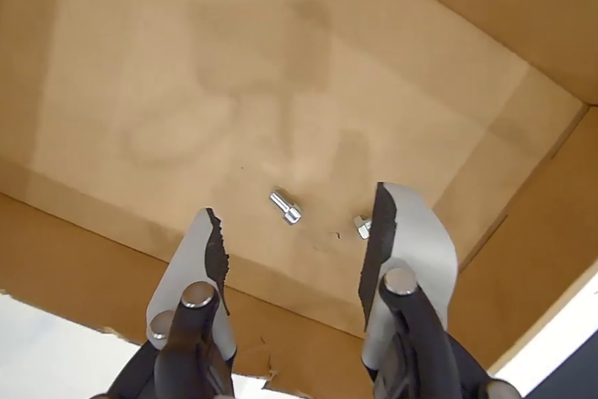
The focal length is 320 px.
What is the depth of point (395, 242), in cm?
9.5
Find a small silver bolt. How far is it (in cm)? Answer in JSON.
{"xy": [290, 211], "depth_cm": 19.0}
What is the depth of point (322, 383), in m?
0.188
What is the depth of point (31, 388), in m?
0.274
